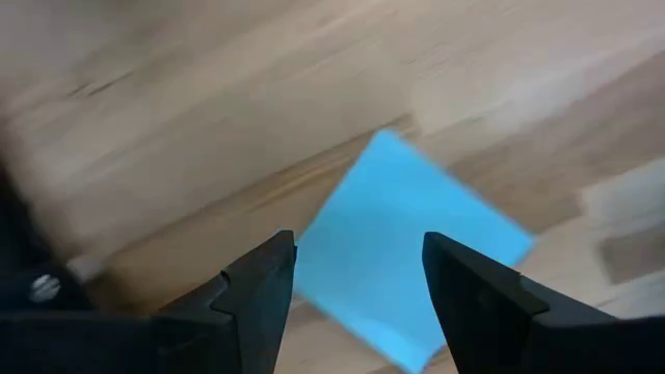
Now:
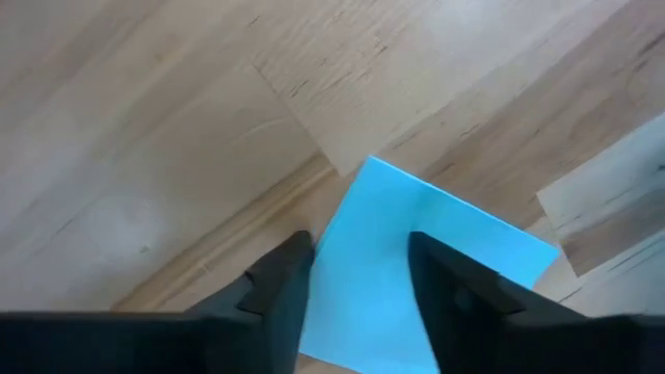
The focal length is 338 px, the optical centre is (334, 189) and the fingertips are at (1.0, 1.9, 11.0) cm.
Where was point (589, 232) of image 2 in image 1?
[627, 239]
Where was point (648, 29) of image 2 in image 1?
out of view
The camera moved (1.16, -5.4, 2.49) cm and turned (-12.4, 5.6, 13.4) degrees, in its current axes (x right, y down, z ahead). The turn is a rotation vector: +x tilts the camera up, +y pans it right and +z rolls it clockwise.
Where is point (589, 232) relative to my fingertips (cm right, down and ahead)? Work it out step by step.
In image 1: (627, 239)
Lens distortion: small
Corrected for the turn = (627, 239) rotated by (12.4, -5.6, -13.4) degrees = (572, 104)
Disparity in y = 104 - 232 = -128 px
Pixels from centre = 104 - 189 = -85 px
Depth = (focal length * move down - pixels from centre * move ahead) / disparity = (338 * (-5.4) - (-85) * 2.49) / (-128) = (-1825.2 - (-211.65)) / (-128) = -1613.55 / (-128) = 12.6 cm
Right of the camera = (x - centre x) * depth / focal length = (589 - 334) * 12.6 / 338 = 9.5 cm
Down from the camera = (y - centre y) * depth / focal length = (232 - 189) * 12.6 / 338 = 1.6 cm
Offset = (right, down, depth) - fingertips = (9.5, 1.6, 12.6) - (1.0, 1.9, 11.0) = (8.5, -0.3, 1.6) cm
Between the fingers? no
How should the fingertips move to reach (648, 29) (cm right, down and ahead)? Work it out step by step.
In image 1: out of view, so can't triangulate
Estimated depth ≈ 10.1 cm
Right of the camera = (x - centre x) * depth / focal length = (648 - 334) * 10.1 / 338 = 9.4 cm
Down from the camera = (y - centre y) * depth / focal length = (29 - 189) * 10.1 / 338 = -4.8 cm
Offset = (right, down, depth) - fingertips = (9.4, -4.8, 10.1) - (1.0, 1.9, 11.0) = (8.4, -6.7, -0.9) cm
Between the fingers? no
